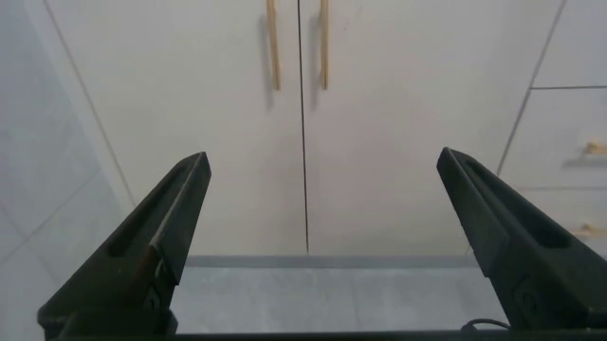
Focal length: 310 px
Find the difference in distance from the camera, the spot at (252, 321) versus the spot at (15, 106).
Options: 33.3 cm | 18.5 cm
33.3 cm
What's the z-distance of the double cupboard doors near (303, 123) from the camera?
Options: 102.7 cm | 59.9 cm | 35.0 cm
59.9 cm
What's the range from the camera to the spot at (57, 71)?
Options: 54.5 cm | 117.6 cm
54.5 cm
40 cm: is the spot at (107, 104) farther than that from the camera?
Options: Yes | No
Yes
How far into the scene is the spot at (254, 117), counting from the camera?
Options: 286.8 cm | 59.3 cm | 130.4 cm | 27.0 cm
59.3 cm
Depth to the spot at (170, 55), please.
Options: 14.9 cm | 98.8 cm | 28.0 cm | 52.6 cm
52.6 cm
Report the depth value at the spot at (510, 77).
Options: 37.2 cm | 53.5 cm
53.5 cm
